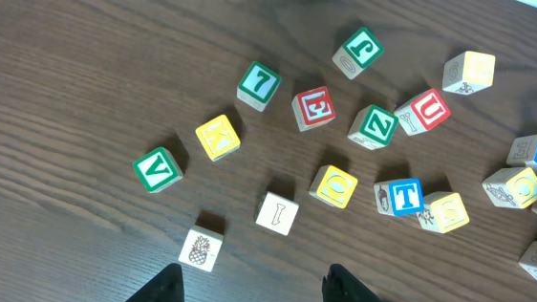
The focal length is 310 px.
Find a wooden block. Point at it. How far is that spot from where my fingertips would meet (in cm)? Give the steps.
Where the fingertips would meet: at (248, 282), depth ≈ 9.5 cm
Wooden block: at (513, 187), depth ≈ 28.6 cm
Ahead = object depth - fingertip depth = 28.6 - 9.5 = 19.1 cm
Right of the fingertips ≈ 24.5 cm
Down from the fingertips ≈ -1.9 cm
Straight-line distance = sqrt(ahead^2 + right^2 + down^2) = sqrt(19.1^2 + 24.5^2 + (-1.9)^2) = 31.1 cm
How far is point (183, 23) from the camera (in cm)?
30.5
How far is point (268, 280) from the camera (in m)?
0.299
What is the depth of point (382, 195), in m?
0.291
